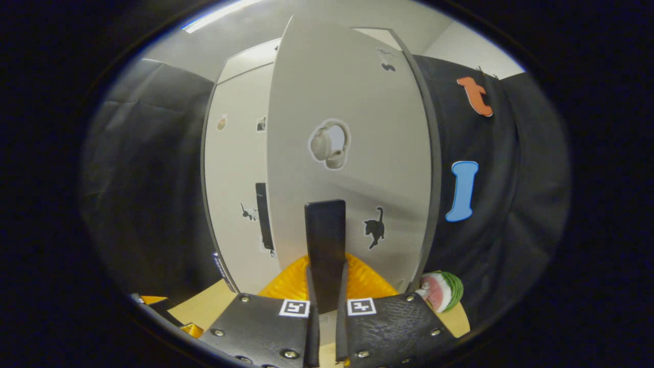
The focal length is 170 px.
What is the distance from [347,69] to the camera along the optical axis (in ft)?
0.49

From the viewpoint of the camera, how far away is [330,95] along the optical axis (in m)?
0.15

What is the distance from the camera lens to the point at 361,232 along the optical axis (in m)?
0.17

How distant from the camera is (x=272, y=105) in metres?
0.14

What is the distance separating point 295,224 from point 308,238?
31mm

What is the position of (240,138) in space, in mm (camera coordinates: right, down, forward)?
(-98, -62, 156)

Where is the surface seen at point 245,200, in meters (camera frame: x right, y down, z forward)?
(-0.090, 0.015, 0.162)

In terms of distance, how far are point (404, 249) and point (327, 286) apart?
11.2 centimetres

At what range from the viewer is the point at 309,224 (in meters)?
0.12

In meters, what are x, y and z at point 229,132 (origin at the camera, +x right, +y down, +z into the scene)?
(-0.118, -0.075, 0.160)

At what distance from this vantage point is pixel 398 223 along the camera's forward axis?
0.18 meters

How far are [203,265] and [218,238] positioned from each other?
206 mm

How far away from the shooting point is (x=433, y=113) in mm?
173

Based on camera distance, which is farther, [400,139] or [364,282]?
[400,139]

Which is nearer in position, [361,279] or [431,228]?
[361,279]

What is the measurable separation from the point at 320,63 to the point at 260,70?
0.07 meters

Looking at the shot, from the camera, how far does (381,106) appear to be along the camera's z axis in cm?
16.2

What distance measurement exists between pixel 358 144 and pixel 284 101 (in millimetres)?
91

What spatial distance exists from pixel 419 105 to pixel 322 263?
0.25m

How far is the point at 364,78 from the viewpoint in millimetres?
154

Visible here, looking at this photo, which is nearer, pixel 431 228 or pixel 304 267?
pixel 304 267
